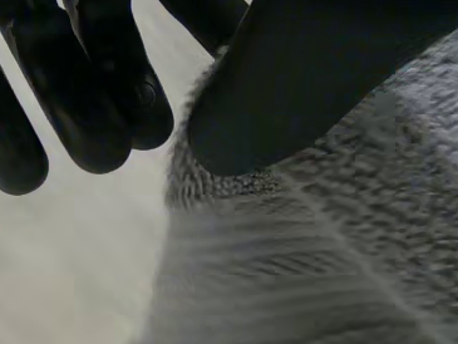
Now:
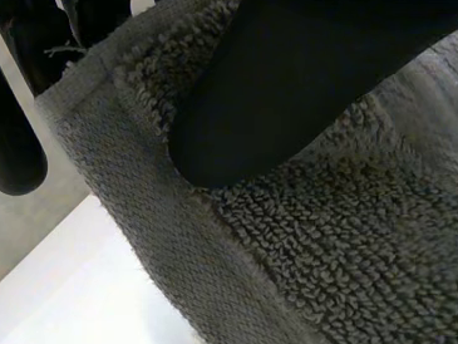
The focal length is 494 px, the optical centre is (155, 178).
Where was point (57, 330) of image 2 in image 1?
out of view
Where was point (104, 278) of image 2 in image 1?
out of view
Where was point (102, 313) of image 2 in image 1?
out of view
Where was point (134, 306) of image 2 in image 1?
out of view
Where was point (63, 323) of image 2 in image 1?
out of view
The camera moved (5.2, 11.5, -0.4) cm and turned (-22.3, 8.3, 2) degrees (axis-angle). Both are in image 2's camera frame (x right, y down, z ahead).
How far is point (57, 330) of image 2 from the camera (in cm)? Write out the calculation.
In image 1: out of view, so can't triangulate
Estimated depth ~ 41.8 cm
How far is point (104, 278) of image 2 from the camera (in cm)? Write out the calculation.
In image 1: out of view, so can't triangulate
Estimated depth ~ 42.5 cm
